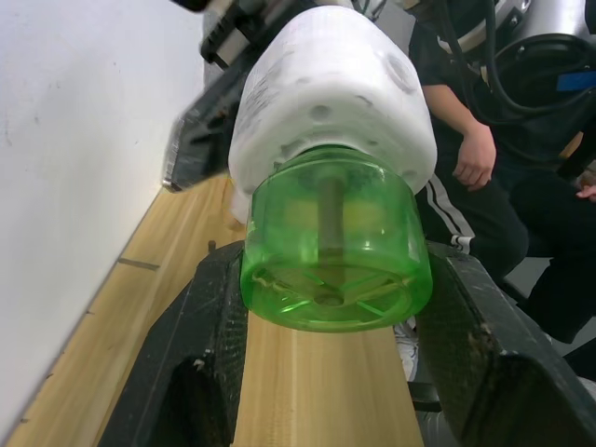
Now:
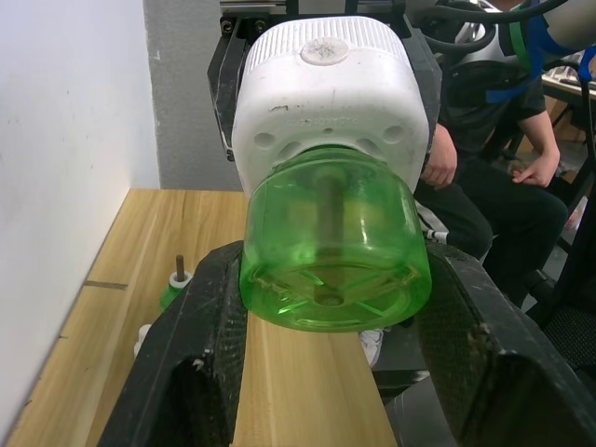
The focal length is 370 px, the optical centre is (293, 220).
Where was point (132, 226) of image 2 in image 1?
[171, 208]
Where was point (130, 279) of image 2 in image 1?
[163, 261]
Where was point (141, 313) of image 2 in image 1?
[170, 295]
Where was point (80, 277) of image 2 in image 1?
[114, 254]
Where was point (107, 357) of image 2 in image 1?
[130, 338]
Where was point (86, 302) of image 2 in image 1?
[116, 279]
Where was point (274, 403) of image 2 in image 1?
[297, 410]
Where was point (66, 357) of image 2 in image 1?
[91, 333]
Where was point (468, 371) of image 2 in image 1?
on the gripper
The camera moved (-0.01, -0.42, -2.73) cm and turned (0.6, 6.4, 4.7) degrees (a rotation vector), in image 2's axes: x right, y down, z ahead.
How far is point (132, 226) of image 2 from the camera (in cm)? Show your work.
Match in image 1: (171, 208)
Lens distortion: small
Without the rotation = (171, 208) rotated by (-0.6, -6.4, -4.7) degrees = (123, 224)
Disparity in x = 123 − 132 = -9 px, too small to triangulate
Depth ≈ 48.5 cm
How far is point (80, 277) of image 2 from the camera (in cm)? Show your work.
Match in image 1: (114, 254)
Lens distortion: small
Without the rotation = (114, 254) rotated by (-0.6, -6.4, -4.7) degrees = (64, 277)
Disparity in x = 64 − 80 = -16 px
Pixels from centre = 64 − 293 = -229 px
Depth = (focal length × move right − pixels from centre × move ahead) ÷ disparity = (370 × (-0.01) − (-229) × (-2.73)) ÷ (-16) = (-3.7 − 625.17) ÷ (-16) = -628.87 ÷ (-16) = 39.3 cm
